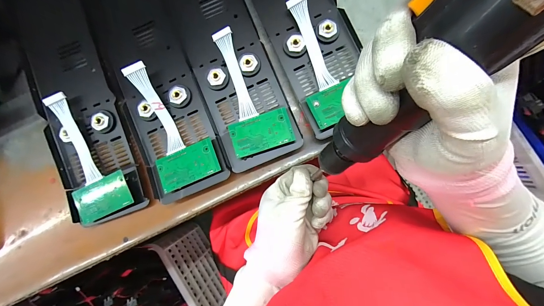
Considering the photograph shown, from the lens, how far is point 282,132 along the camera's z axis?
11.25 inches

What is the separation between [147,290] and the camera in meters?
0.639

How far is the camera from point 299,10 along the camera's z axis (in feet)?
0.959

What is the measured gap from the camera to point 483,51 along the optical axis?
0.104 m

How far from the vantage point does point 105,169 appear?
0.315 m

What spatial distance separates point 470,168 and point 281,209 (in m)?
0.164

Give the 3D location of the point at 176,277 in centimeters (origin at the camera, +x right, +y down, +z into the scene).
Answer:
(-29.8, 39.0, 75.1)

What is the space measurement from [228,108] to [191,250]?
31.33 inches

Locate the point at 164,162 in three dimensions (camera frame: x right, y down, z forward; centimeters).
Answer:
(-13.3, 1.2, 29.6)

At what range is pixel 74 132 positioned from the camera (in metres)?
0.307

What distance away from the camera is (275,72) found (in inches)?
11.91

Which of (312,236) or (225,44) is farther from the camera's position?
(225,44)

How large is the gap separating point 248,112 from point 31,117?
0.308 meters

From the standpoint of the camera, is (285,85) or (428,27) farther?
(285,85)

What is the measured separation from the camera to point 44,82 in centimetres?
32.6

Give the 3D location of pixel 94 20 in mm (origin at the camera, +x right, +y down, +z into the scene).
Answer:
(-232, -172, 312)

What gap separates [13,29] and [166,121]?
24.3 centimetres

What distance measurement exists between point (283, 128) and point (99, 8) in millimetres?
292

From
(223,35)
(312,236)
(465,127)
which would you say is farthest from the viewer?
(223,35)

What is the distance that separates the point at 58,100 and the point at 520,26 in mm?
413

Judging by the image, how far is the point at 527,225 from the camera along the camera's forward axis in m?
0.187

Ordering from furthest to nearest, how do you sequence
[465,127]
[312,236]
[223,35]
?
[223,35] → [312,236] → [465,127]

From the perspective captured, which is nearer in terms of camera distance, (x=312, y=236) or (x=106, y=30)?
(x=312, y=236)
